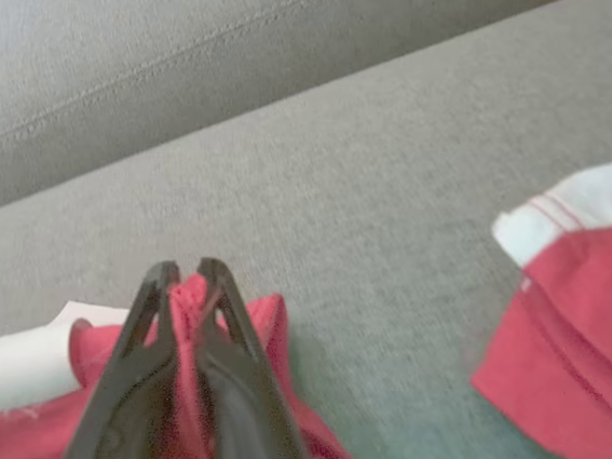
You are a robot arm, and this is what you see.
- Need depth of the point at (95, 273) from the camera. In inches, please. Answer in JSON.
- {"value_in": 8.5}
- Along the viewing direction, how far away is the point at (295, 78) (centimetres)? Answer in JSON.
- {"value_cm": 40.2}
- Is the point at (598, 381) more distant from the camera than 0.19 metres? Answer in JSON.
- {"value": false}
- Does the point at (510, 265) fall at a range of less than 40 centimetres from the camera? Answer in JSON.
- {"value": true}
